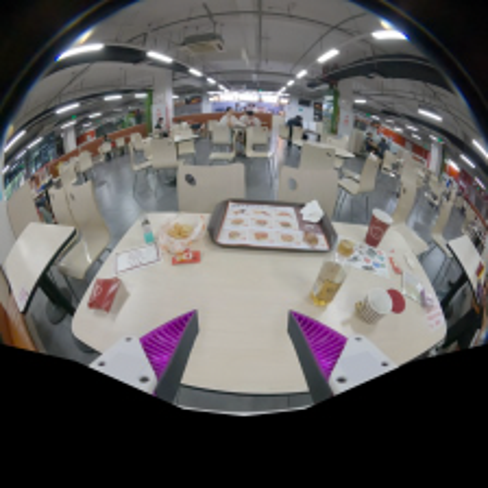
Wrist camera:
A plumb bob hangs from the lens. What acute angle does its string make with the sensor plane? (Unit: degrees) 41
